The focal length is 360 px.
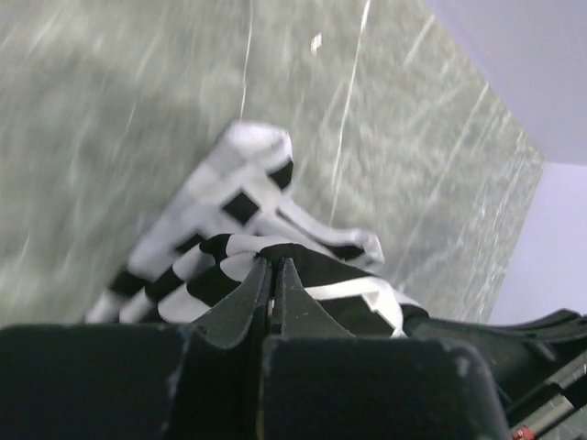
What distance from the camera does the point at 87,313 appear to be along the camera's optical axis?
0.202 meters

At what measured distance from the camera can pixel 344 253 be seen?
32.5 cm

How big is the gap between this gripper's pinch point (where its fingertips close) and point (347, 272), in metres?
0.048

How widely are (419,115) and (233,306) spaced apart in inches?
12.98

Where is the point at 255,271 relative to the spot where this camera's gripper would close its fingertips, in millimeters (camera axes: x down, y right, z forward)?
(-1, -7, -26)

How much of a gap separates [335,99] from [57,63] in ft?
0.608

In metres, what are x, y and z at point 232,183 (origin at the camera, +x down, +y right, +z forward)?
(-0.025, -0.039, 0.233)

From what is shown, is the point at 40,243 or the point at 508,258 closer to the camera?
the point at 40,243

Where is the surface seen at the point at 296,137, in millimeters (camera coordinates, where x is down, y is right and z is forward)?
(-63, 3, 266)

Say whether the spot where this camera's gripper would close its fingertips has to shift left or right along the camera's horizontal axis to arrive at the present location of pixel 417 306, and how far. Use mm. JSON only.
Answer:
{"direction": "right", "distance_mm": 99}

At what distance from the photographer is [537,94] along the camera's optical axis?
1.421 feet

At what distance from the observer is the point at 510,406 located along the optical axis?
0.729ft

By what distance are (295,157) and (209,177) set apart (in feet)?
0.241

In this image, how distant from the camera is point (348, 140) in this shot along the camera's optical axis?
0.994ft

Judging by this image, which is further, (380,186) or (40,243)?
(380,186)

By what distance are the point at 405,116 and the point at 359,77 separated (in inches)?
3.09

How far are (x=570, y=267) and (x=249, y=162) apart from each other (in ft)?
2.179

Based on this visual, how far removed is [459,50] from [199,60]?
0.980 ft

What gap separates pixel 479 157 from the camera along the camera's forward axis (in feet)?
1.550

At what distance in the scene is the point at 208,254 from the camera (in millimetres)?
205

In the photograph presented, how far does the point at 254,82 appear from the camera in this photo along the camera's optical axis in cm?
23.2

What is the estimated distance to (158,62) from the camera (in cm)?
19.2

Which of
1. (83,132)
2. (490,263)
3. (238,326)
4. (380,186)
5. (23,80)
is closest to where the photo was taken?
(238,326)

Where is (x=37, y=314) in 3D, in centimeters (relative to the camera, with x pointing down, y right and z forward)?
(4.9, -13.4, 18.6)

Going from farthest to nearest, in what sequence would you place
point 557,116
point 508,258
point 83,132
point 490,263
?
point 508,258
point 490,263
point 557,116
point 83,132

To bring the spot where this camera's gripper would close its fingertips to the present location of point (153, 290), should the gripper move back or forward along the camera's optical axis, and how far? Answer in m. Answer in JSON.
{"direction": "forward", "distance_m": 0.053}

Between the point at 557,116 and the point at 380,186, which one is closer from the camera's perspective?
the point at 380,186
